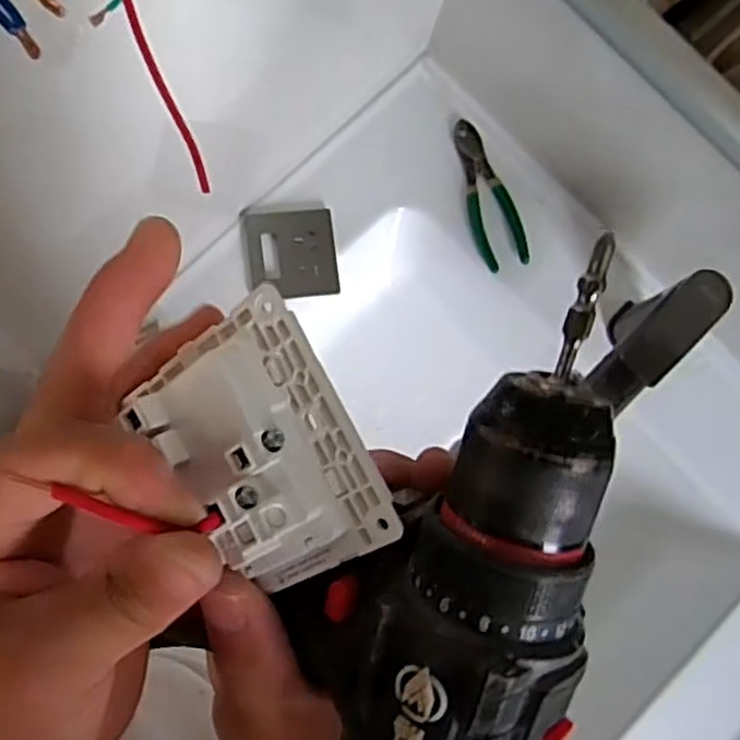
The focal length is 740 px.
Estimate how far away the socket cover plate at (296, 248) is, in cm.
72.1
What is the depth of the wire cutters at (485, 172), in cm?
73.7
